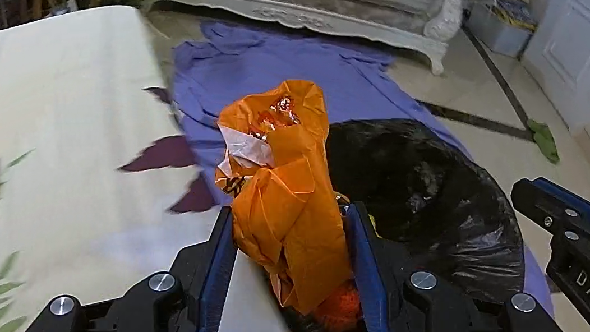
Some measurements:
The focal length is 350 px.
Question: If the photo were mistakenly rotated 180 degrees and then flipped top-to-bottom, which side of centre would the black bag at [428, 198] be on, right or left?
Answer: left

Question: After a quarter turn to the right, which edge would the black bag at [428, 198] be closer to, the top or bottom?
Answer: bottom

